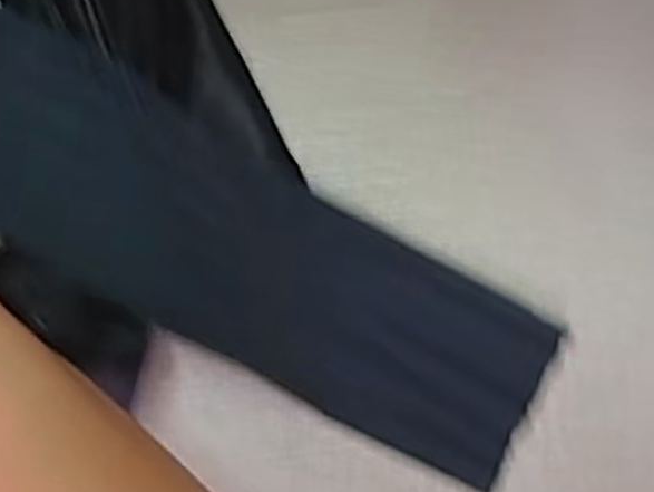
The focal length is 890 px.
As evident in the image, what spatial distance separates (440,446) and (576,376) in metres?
0.059

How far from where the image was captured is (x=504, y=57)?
385mm

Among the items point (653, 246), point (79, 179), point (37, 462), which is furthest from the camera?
point (653, 246)

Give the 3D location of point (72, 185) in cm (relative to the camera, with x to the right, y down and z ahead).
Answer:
(-9.4, -2.2, 32.4)

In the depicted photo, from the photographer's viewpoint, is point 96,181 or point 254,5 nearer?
point 96,181

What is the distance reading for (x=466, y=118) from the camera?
378 mm

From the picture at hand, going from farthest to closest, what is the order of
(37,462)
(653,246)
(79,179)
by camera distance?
(653,246)
(79,179)
(37,462)

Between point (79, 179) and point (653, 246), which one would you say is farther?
point (653, 246)

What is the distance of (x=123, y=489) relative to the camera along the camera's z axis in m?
0.235

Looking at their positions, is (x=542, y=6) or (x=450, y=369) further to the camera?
(x=542, y=6)

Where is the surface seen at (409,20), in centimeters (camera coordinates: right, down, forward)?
(3.5, -9.6, 38.7)

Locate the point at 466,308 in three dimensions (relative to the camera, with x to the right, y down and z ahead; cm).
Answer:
(5.4, 2.4, 35.2)

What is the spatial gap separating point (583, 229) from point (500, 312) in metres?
0.049

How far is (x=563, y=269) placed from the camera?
36.0 centimetres

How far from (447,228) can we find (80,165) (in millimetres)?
146

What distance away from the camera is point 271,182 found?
35.2cm

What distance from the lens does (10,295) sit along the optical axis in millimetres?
313

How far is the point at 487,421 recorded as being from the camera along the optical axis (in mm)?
342

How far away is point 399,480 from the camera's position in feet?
1.107

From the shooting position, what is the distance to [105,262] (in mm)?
317

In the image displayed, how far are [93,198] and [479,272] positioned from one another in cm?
15.3

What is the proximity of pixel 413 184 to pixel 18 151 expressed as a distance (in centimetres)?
15.7
